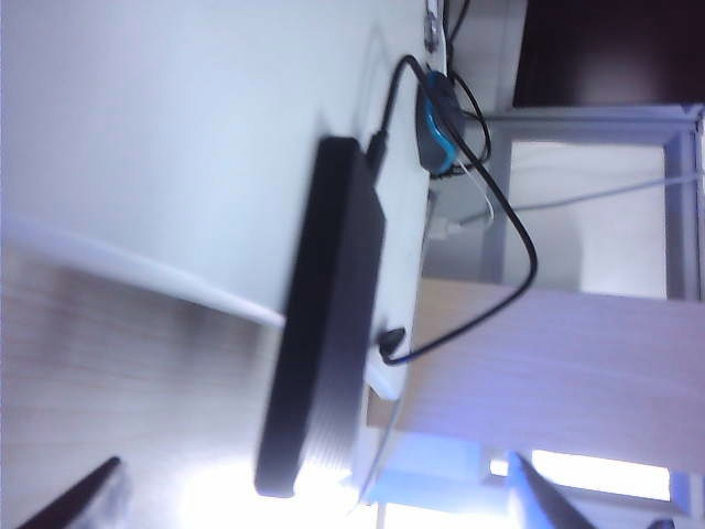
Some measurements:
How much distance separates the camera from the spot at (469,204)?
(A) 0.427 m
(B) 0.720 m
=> B
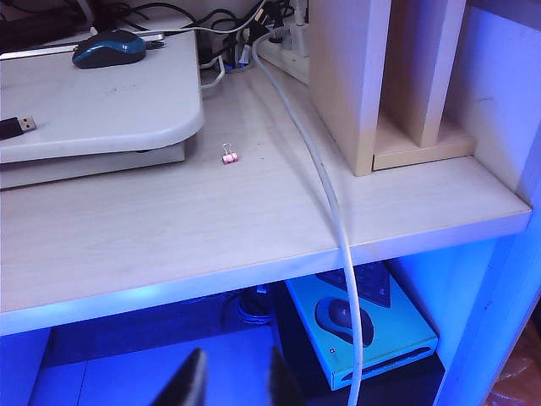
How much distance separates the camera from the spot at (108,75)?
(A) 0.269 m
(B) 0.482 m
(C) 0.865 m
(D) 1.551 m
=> B
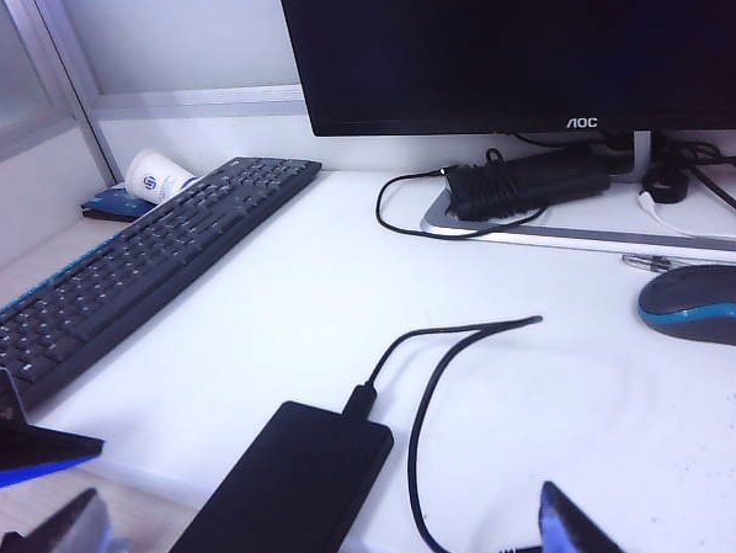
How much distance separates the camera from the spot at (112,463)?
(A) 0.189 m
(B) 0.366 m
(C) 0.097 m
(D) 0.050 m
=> B
